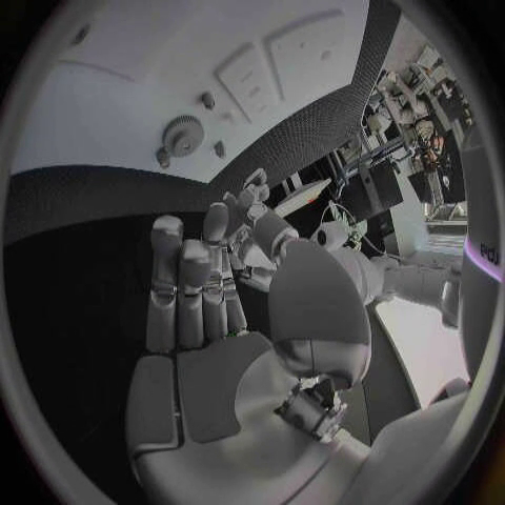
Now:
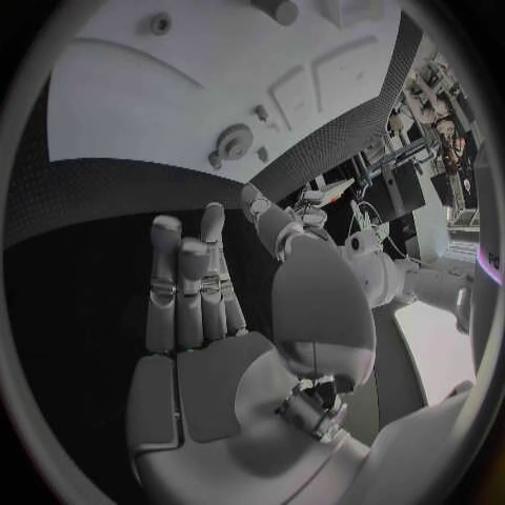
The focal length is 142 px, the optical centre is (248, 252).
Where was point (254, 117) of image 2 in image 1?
[200, 106]
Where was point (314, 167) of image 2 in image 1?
[285, 165]
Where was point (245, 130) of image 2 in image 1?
[192, 122]
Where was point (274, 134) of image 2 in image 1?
[229, 126]
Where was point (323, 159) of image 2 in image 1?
[295, 156]
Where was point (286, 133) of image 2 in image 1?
[245, 124]
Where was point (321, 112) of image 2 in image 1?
[284, 99]
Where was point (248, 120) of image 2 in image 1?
[195, 110]
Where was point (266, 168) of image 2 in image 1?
[229, 166]
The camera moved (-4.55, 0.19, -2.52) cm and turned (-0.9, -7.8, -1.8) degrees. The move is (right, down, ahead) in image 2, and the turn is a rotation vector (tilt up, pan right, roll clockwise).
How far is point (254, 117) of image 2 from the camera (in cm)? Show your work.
Same point in image 1: (200, 106)
Lens distortion: too large to triangulate
Depth by eye ≈ 17.5 cm
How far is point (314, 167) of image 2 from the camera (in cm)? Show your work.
Same point in image 1: (285, 165)
Lens distortion: too large to triangulate
Depth by eye ≈ 48.1 cm
